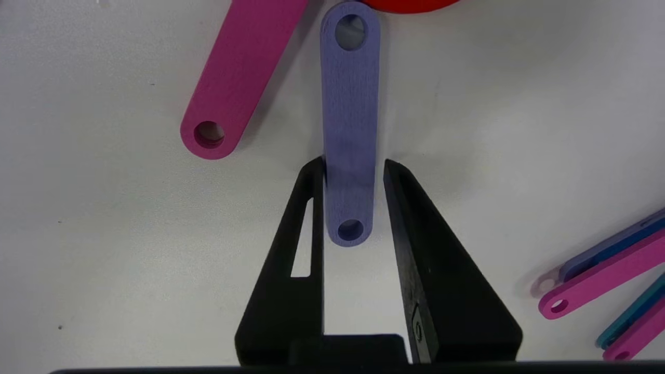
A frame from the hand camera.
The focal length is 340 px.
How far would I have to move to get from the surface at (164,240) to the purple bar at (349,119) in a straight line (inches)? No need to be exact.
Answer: 3
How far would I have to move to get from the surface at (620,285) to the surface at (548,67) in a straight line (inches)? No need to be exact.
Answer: 5
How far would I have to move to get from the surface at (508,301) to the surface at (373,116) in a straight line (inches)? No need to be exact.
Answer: 5
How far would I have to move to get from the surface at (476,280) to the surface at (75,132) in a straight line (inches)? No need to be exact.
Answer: 5
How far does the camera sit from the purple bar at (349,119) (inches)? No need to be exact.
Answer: 4
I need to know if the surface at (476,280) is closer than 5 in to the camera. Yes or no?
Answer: Yes.
